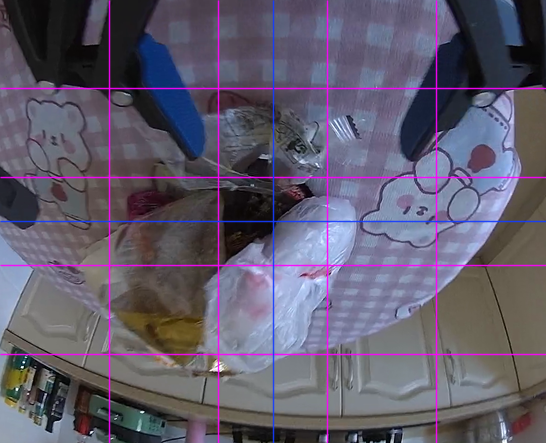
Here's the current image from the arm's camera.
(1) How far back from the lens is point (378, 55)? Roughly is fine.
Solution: 5 inches.
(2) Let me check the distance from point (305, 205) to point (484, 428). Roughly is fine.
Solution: 62 inches.
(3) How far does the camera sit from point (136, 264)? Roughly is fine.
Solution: 6 inches.
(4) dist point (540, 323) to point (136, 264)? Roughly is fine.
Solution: 51 inches.
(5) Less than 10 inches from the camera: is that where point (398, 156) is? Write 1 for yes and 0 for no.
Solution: 1
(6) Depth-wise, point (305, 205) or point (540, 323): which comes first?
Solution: Point (305, 205).
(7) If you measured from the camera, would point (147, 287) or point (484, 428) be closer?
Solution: Point (147, 287).
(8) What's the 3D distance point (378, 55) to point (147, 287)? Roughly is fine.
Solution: 7 inches.
